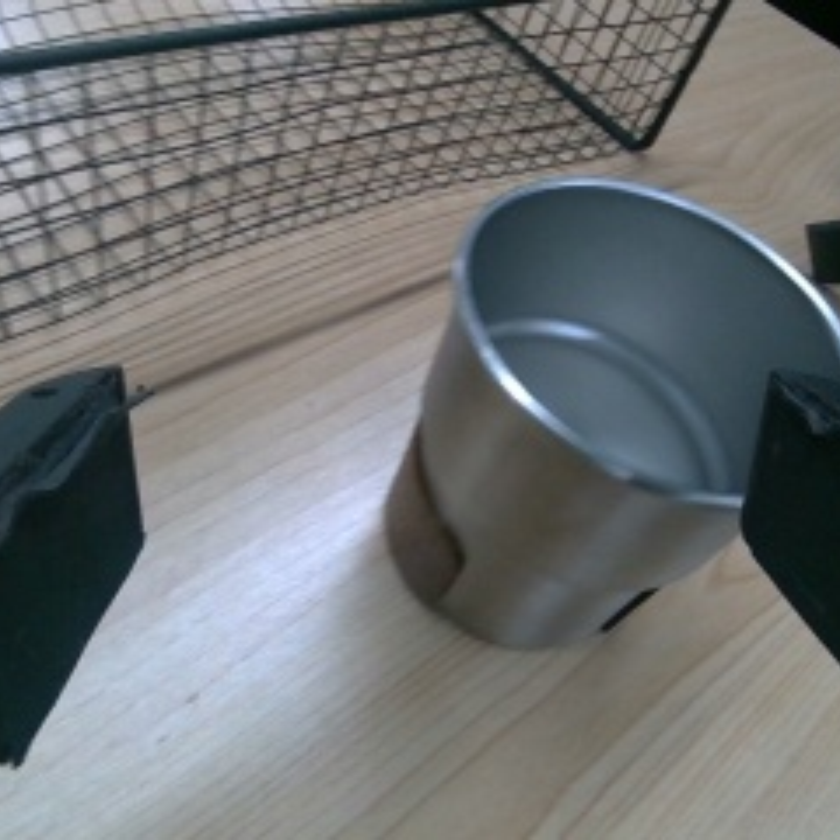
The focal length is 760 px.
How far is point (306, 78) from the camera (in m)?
0.31
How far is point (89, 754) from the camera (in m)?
0.15
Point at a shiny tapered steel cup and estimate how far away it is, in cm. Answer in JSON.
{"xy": [635, 313], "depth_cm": 17.9}
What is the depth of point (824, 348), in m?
0.15
